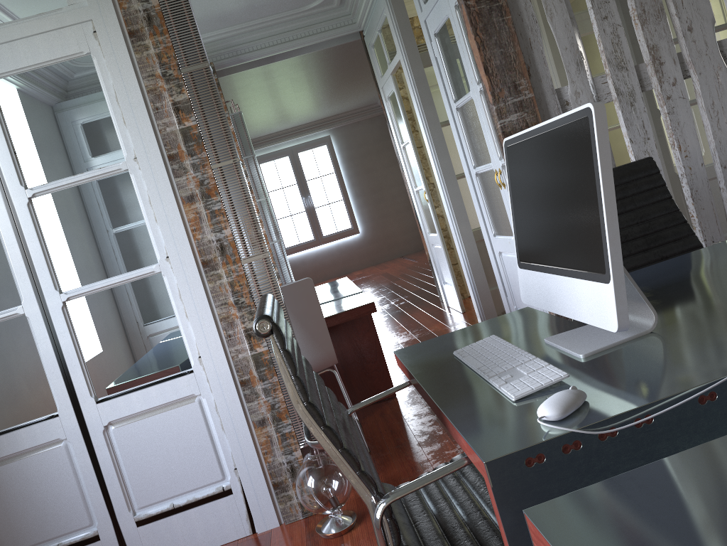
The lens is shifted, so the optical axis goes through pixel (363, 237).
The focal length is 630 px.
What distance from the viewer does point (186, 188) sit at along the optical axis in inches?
99.4

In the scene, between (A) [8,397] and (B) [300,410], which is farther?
(A) [8,397]

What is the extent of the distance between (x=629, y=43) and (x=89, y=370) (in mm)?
3762

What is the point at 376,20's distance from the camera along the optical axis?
5.31 m

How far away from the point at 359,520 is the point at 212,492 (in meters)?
0.62

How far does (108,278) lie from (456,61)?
2331 mm

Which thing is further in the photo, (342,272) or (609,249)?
(342,272)

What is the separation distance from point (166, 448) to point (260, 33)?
427 cm

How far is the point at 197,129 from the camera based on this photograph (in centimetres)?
253

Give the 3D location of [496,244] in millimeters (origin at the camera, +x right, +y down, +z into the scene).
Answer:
(849, 45, 4009)

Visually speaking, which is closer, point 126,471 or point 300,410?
point 300,410

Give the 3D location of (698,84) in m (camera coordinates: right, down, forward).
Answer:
(1.45, -0.66, 2.72)

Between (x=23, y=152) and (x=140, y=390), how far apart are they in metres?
1.05

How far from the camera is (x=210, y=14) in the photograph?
5.08 metres

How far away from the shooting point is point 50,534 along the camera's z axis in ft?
8.26

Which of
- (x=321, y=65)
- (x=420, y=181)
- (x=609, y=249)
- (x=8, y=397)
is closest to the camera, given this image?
(x=609, y=249)

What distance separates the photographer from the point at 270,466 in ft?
8.46

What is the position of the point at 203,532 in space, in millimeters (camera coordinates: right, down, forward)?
(-656, 1204, 2576)

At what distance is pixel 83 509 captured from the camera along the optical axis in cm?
253

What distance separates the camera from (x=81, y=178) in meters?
2.50

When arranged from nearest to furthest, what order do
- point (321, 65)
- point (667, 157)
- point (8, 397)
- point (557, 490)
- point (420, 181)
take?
point (557, 490)
point (8, 397)
point (667, 157)
point (420, 181)
point (321, 65)

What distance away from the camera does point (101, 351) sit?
2.53 metres

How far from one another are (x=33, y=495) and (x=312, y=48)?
15.8ft
